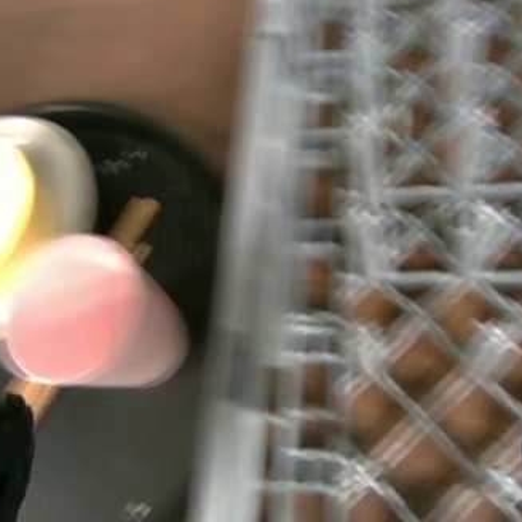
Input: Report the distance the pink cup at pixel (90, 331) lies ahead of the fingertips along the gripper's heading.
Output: Around 136 mm forward.
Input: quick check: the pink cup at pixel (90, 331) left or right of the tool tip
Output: From what I can see, left.
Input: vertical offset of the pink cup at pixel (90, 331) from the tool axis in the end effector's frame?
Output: Move the gripper 76 mm down.
